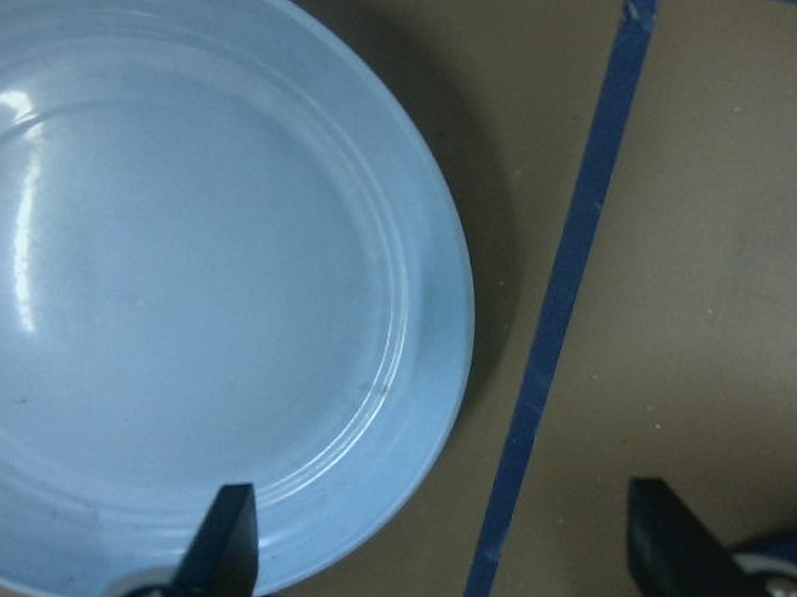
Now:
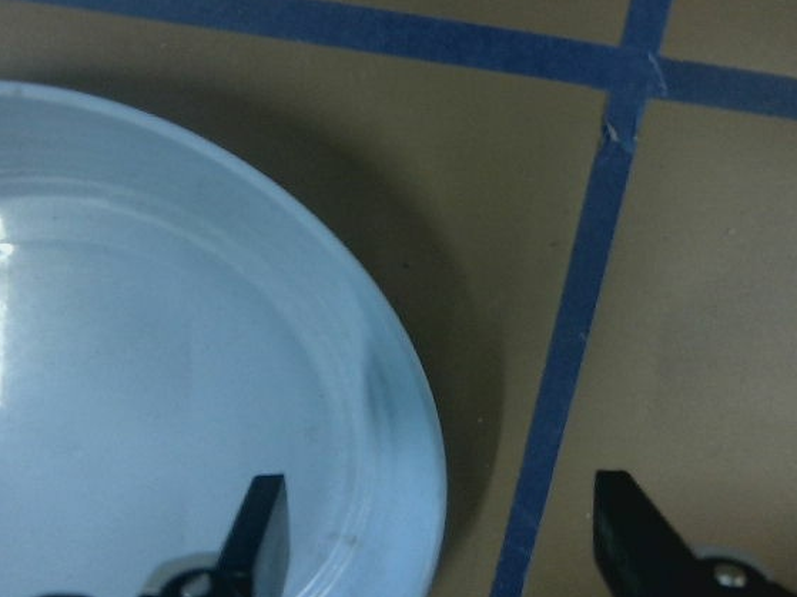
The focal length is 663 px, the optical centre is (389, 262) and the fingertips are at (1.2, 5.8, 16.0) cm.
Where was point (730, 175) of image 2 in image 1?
[738, 55]
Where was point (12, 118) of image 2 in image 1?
out of view
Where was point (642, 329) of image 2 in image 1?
[650, 201]
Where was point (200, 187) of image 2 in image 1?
[266, 43]
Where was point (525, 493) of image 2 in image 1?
[539, 355]
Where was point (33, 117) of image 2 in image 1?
out of view
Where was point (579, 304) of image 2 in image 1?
[596, 175]
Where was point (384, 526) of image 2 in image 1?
[413, 374]
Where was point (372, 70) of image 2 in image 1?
out of view
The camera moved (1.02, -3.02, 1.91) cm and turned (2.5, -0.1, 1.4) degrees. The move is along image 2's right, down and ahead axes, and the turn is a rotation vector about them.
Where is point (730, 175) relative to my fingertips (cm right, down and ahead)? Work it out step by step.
Same point in image 1: (738, 55)
Lens distortion: small
Corrected for the turn = (738, 55) rotated by (-2.5, 0.1, -1.4) degrees = (730, 78)
Shift in y = 78 − 175 = -97 px
Pixels from centre = 78 − 262 = -184 px
Depth = (focal length × move down − pixels from centre × move ahead) / shift = (663 × (-3.02) − (-184) × 1.91) / (-97) = (-2002.26 − (-351.44)) / (-97) = -1650.82 / (-97) = 17.0 cm
Right of the camera = (x − centre x) × depth / focal length = (730 − 389) × 17.0 / 663 = 8.7 cm
Down from the camera = (y − centre y) × depth / focal length = (175 − 262) × 17.0 / 663 = -2.2 cm
Offset = (right, down, depth) − fingertips = (8.7, -2.2, 17.0) − (1.2, 5.8, 16.0) = (7.5, -8.0, 1.0) cm
Between the fingers? no
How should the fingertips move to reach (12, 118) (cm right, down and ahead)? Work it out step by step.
Same point in image 1: out of view, so can't triangulate
Estimated depth ≈ 14.6 cm
Right of the camera = (x − centre x) × depth / focal length = (12 − 389) × 14.6 / 663 = -8.3 cm
Down from the camera = (y − centre y) × depth / focal length = (118 − 262) × 14.6 / 663 = -3.2 cm
Offset = (right, down, depth) − fingertips = (-8.3, -3.2, 14.6) − (1.2, 5.8, 16.0) = (-9.5, -9.0, -1.4) cm
Between the fingers? no
